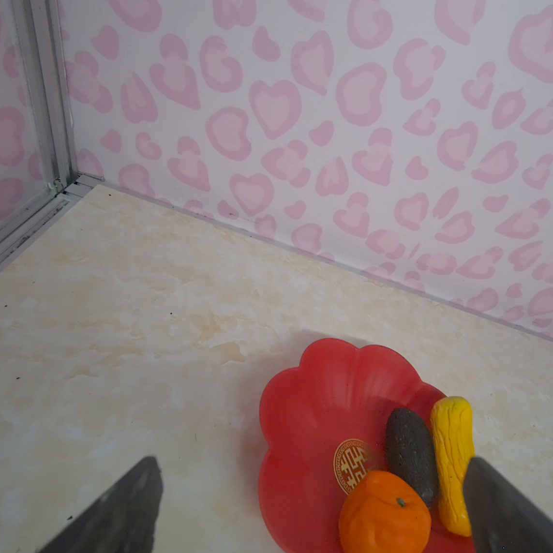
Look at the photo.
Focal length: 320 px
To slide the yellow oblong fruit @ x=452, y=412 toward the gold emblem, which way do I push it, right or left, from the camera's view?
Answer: left
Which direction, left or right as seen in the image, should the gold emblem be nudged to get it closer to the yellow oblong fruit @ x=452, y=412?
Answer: right
